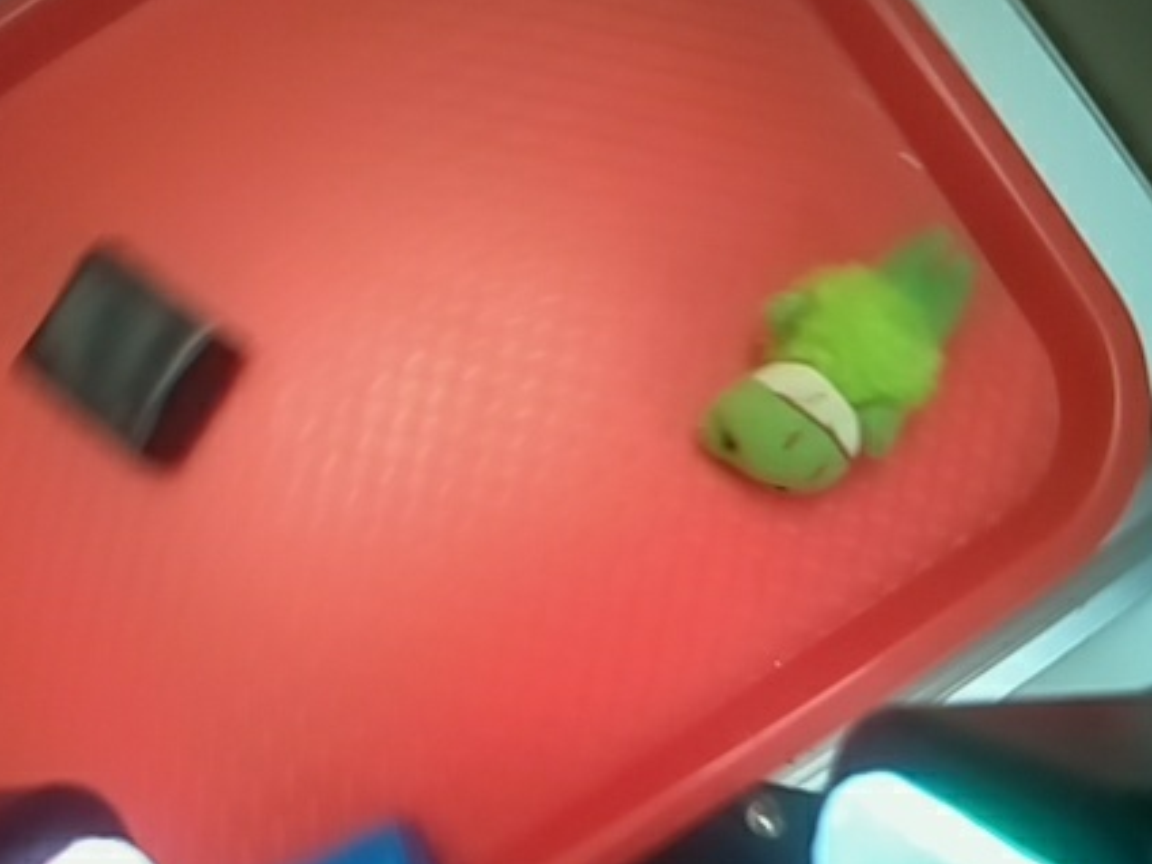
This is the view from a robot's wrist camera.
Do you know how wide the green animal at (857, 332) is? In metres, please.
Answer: 0.045 m
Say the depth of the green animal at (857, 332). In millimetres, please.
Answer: 218 mm
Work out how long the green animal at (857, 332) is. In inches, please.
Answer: 2.9 in
